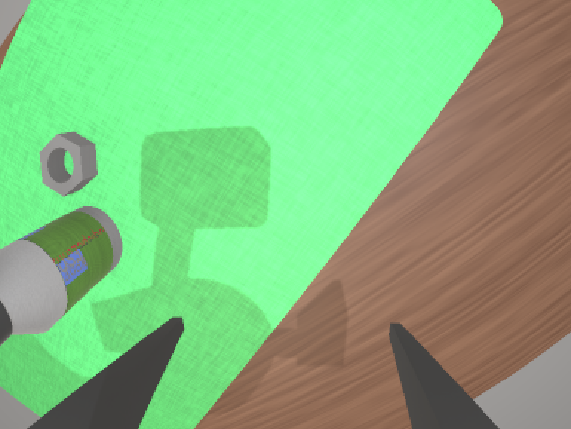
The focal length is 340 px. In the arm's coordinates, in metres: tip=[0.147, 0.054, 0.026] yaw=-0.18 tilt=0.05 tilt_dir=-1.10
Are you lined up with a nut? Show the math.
Nut: pixel (57, 164)
Going straight down, the gripper lands at: (291, 240)
Error right in the picture ≈ -0.171 m
Error up in the picture ≈ 0.062 m
Picture right, in the arm's axes = (cos(yaw), sin(yaw)) = (cos(-0.18), sin(-0.18)) = (0.984, -0.179)
Picture up, in the arm's axes = (-sin(yaw), cos(yaw)) = (0.179, 0.984)
Move = error right · picture right + error up · picture up = -0.171 · (0.984, -0.179) + 0.062 · (0.179, 0.984) = (-0.157, 0.092) m
Goal = tip + move = (0.147, 0.054) + (-0.157, 0.092) = (-0.010, 0.146) m
Distance to move = √((-0.157)² + 0.092²) = 0.182 m
Lined up (within 0.02 m)? 0.182 ≥ 0.02, so no
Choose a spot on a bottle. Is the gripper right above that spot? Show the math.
Bottle: pixel (42, 276)
Going straight down, the gripper lands at: (291, 240)
Error right in the picture ≈ -0.130 m
Error up in the picture ≈ 0.011 m, after correcting for the viewing angle (in raw pixels, the point is below the landing spot)
Picture right, in the arm's axes = (cos(yaw), sin(yaw)) = (cos(-0.18), sin(-0.18)) = (0.984, -0.179)
Picture up, in the arm's axes = (-sin(yaw), cos(yaw)) = (0.179, 0.984)
Move = error right · picture right + error up · picture up = -0.130 · (0.984, -0.179) + 0.011 · (0.179, 0.984) = (-0.126, 0.034) m
Goal = tip + move = (0.147, 0.054) + (-0.126, 0.034) = (0.021, 0.088) m
Distance to move = √((-0.126)² + 0.034²) = 0.131 m
Lined up (within 0.02 m)? 0.131 ≥ 0.02, so no
